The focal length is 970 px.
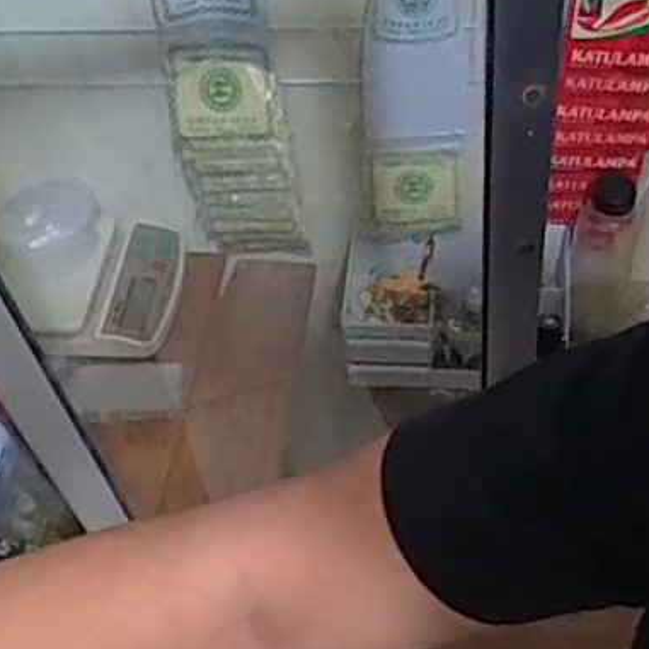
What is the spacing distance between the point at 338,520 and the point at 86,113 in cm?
65.9

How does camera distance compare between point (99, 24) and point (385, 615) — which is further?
point (99, 24)

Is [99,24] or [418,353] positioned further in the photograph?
[418,353]

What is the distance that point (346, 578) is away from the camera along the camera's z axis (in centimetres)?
36.0

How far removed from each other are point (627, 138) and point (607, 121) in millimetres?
32

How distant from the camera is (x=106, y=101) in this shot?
908mm

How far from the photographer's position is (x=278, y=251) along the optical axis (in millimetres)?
1023

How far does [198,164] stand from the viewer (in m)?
0.89

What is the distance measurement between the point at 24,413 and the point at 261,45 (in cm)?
43.1

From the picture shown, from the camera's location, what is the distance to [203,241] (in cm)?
102.6

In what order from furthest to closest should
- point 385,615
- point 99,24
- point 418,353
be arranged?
point 418,353, point 99,24, point 385,615

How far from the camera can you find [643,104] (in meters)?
0.81

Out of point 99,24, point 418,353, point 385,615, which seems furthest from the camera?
point 418,353

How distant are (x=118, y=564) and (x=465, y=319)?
646 mm

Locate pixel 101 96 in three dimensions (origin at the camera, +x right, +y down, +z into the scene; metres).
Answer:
(-0.205, -0.211, 0.903)

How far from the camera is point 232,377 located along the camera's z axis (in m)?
0.95

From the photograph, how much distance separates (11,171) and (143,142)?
13.1 centimetres

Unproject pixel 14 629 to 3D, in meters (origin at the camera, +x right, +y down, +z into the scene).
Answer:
(-0.113, 0.112, 0.370)

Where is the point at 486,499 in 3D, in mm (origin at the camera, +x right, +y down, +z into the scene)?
(59, 63, 349)

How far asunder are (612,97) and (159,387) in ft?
1.61

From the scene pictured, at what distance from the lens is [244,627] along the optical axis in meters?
0.37

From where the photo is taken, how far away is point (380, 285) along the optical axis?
37.79 inches
